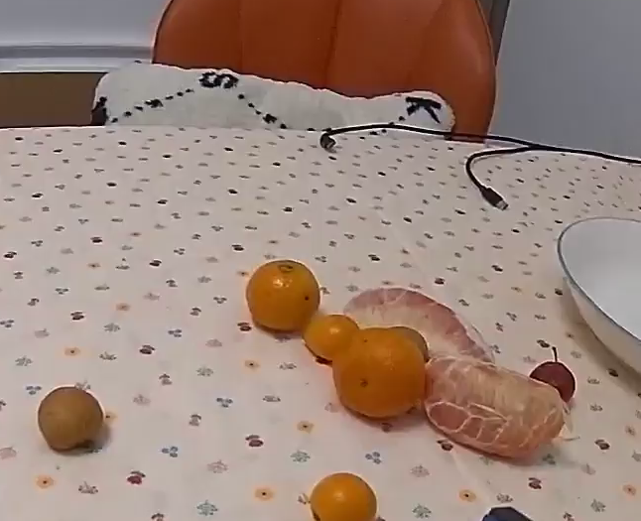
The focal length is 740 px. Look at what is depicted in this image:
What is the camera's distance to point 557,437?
1.157 ft

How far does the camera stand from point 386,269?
0.474 m

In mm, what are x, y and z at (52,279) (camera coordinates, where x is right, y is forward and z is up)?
(-153, 404, -9)

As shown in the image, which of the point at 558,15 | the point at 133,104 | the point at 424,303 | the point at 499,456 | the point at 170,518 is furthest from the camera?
the point at 558,15

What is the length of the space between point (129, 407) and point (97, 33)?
160.7 cm

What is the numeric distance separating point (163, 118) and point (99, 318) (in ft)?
1.944

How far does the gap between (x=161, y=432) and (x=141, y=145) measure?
34.8 centimetres

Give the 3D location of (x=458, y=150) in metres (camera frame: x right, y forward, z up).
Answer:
(0.137, 0.717, 0.109)

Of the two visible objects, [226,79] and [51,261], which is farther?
[226,79]

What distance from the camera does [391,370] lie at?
0.328 m

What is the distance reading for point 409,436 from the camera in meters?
0.337

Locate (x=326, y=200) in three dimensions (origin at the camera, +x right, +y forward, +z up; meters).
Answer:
(0.005, 0.554, 0.045)

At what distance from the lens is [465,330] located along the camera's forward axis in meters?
0.393

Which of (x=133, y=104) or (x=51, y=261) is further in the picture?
(x=133, y=104)

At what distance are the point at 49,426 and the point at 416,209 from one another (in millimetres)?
356

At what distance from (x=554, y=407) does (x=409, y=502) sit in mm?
82

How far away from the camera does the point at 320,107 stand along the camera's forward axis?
97.2 centimetres

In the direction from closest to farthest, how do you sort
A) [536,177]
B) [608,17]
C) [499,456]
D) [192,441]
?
[192,441]
[499,456]
[536,177]
[608,17]

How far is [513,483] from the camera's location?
319 mm

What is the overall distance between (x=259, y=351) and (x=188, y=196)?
187mm

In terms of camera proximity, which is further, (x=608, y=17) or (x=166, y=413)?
(x=608, y=17)

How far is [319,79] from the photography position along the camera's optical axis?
3.530 ft

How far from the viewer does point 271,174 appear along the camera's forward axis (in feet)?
1.922
